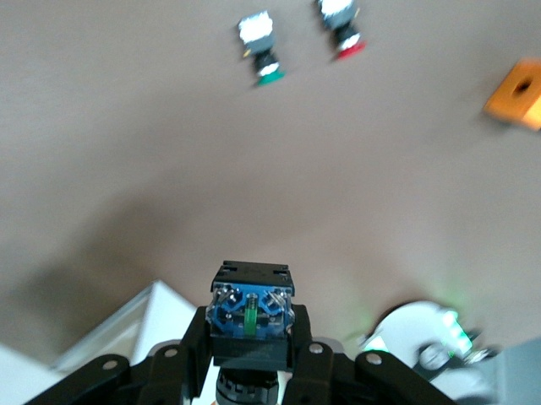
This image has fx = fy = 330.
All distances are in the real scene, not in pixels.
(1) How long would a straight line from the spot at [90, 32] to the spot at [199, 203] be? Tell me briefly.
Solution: Just about 10.3 inches.
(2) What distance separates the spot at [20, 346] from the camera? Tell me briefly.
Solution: I'd say 23.4 inches.
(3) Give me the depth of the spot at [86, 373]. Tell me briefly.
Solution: Close to 4.1 inches.
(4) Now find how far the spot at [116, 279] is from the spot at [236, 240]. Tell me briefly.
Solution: I'd say 8.5 inches.
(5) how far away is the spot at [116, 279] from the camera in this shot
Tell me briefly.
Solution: The camera is 21.8 inches from the spot at [116, 279].
